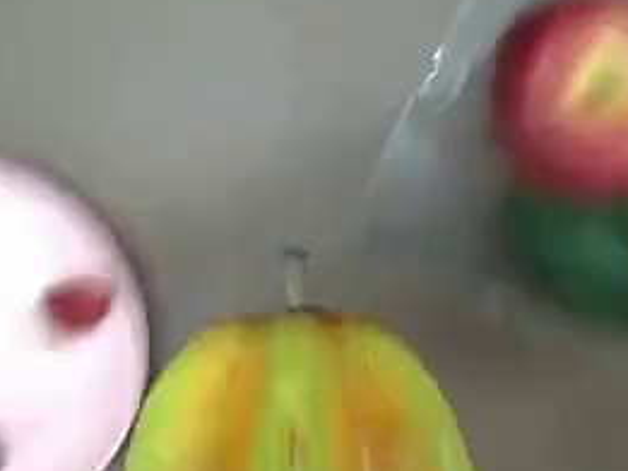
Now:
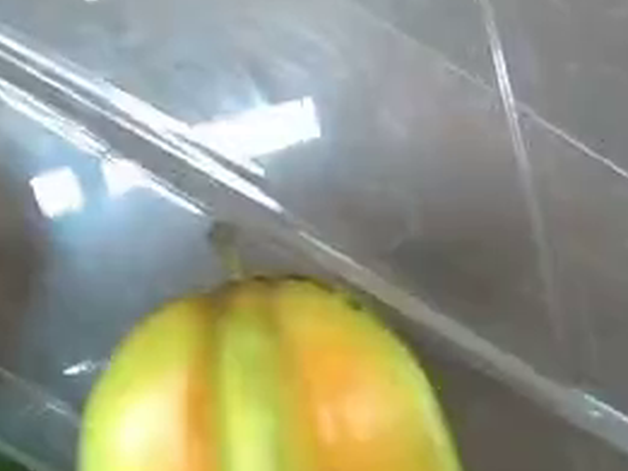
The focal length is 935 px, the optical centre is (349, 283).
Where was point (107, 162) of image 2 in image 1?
hidden
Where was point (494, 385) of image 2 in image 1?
out of view
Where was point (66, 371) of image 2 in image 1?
hidden
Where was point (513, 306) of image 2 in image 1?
out of view
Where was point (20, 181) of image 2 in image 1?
hidden
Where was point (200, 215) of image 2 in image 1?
out of view
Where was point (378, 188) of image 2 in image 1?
out of view
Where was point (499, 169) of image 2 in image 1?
out of view
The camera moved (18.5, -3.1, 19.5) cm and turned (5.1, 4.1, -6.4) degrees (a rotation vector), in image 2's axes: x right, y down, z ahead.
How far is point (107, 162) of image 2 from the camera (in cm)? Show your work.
Match in image 1: hidden, so can't triangulate
Estimated depth ≈ 29.9 cm
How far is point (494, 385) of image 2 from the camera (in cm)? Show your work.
Match in image 1: out of view, so can't triangulate
Estimated depth ≈ 31.6 cm
